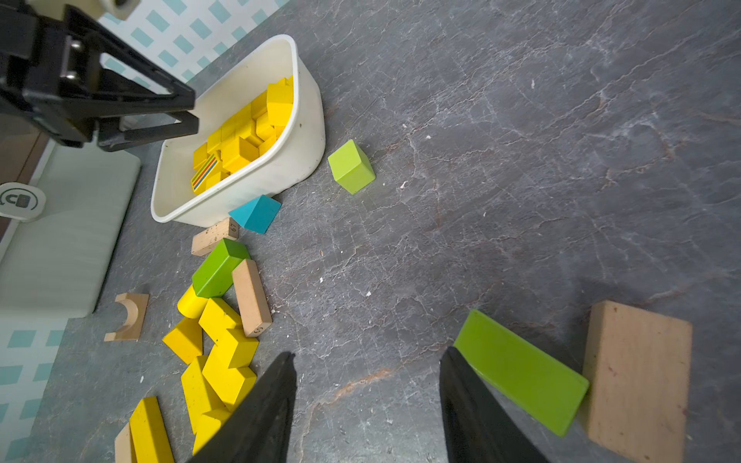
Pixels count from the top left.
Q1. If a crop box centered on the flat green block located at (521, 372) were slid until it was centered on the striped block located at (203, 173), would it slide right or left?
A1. Left

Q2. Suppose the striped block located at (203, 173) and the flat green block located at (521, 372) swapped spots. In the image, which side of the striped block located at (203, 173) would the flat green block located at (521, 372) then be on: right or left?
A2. Left

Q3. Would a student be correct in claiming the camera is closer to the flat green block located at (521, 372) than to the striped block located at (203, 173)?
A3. Yes

